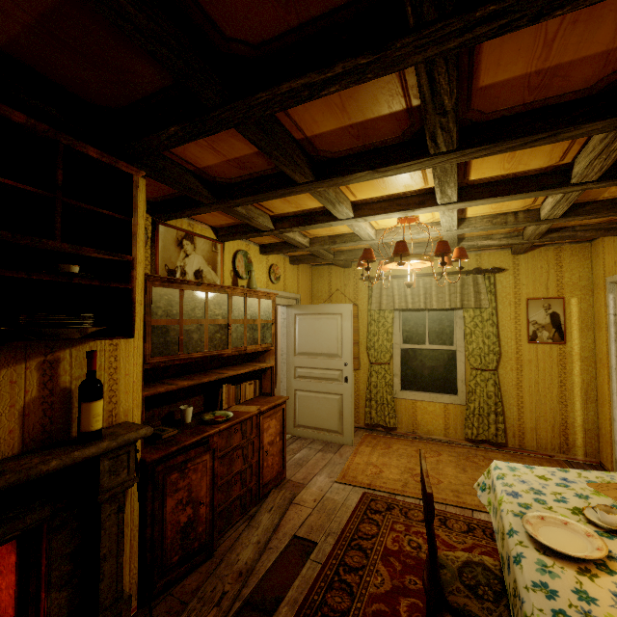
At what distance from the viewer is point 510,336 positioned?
14.6 feet

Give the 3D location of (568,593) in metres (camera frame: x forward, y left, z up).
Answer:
(1.12, -0.94, -1.03)

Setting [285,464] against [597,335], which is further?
[597,335]

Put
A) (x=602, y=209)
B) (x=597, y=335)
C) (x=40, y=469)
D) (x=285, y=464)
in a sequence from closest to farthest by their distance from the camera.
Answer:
(x=40, y=469), (x=602, y=209), (x=285, y=464), (x=597, y=335)

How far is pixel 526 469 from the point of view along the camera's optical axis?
6.73 ft

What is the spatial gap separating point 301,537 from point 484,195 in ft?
10.5

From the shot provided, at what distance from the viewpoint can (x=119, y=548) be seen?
5.74 ft

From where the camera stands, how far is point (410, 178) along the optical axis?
2314 mm

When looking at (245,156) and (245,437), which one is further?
(245,437)

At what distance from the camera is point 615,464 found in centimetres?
346

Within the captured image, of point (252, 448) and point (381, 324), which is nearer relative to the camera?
point (252, 448)

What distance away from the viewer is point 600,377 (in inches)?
154

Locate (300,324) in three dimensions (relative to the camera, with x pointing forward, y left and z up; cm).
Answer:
(495, 13, -26)

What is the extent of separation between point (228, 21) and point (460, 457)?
4908 millimetres

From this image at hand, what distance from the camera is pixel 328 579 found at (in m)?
2.21

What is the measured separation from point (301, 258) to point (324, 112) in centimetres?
340

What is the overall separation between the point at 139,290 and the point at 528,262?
488 cm

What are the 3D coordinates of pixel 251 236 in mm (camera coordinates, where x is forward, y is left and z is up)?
(3438, 639, 800)

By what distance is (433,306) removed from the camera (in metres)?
4.75

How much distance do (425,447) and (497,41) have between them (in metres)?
4.60

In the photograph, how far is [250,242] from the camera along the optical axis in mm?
4109

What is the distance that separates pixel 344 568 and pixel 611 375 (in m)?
3.59

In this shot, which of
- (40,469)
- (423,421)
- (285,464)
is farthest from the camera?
(423,421)
